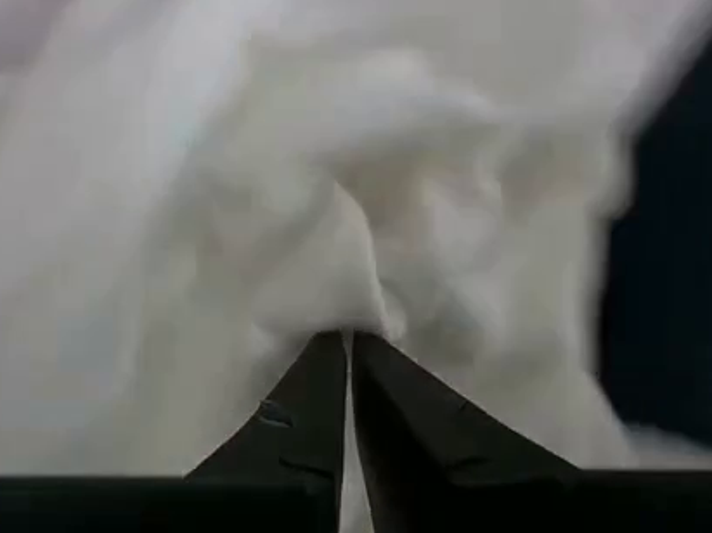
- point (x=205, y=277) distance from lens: 0.133 metres
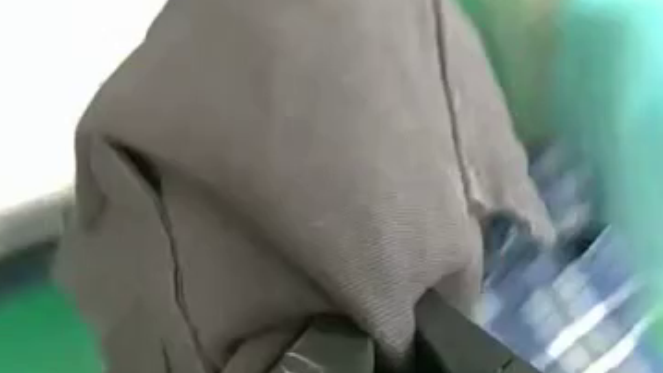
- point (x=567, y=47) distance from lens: 0.336 metres
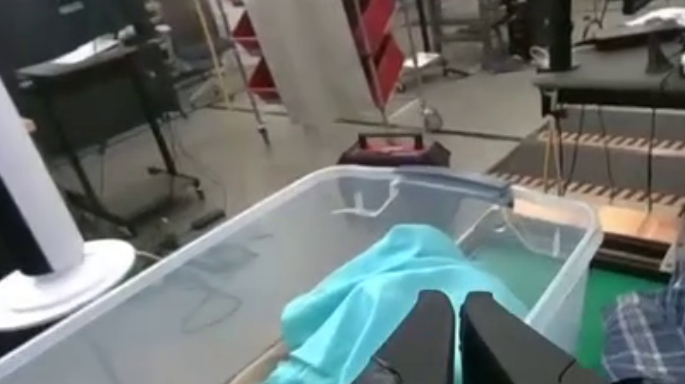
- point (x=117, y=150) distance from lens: 4.523 metres
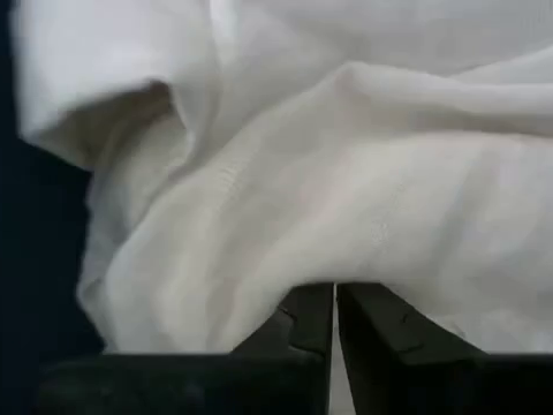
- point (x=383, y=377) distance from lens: 0.064 metres
